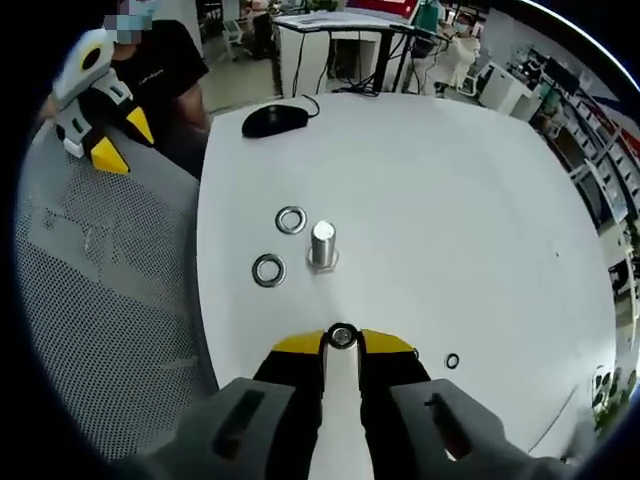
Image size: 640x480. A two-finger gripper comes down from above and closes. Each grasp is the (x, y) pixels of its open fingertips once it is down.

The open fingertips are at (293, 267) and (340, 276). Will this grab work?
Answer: No

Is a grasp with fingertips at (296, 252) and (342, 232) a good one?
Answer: Yes

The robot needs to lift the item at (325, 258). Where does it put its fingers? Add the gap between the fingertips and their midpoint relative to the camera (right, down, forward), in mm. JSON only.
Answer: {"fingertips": [[317, 281], [330, 218]], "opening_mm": 61, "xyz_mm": [-8, 8, 185]}

